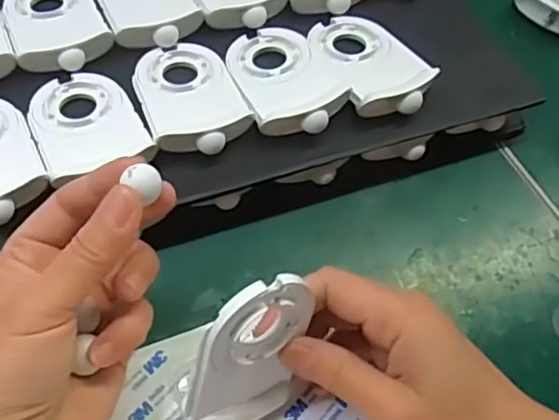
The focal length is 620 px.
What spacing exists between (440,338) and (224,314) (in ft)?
0.302

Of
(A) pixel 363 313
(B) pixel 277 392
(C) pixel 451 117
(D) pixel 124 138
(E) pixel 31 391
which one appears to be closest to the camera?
(E) pixel 31 391

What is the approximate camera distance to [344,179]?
1.408 ft

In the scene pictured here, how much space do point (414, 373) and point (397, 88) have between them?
6.88 inches

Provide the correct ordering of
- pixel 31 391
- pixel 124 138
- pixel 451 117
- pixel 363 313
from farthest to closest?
pixel 451 117 → pixel 124 138 → pixel 363 313 → pixel 31 391

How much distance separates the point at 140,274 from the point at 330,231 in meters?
0.140

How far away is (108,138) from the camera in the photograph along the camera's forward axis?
1.095 feet

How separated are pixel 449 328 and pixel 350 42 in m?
0.207

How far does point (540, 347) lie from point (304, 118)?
0.176 metres

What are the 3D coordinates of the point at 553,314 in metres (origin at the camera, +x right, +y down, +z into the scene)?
(0.151, 0.057, 0.355)

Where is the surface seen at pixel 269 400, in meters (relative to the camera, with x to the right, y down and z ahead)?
(-0.005, 0.091, 0.297)

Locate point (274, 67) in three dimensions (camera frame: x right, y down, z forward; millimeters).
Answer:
(-3, -88, 379)

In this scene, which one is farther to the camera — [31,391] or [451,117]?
[451,117]

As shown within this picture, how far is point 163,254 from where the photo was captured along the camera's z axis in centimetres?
34.7

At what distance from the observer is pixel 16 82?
1.168ft

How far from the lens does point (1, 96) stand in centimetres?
34.6

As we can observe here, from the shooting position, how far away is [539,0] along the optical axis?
0.476 m

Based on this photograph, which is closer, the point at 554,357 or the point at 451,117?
the point at 554,357

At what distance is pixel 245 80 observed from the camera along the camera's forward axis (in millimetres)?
369

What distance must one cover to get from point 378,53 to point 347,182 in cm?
9.0

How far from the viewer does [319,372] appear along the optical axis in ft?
0.909

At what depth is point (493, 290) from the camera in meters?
0.357

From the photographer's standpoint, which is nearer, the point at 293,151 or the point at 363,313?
the point at 363,313
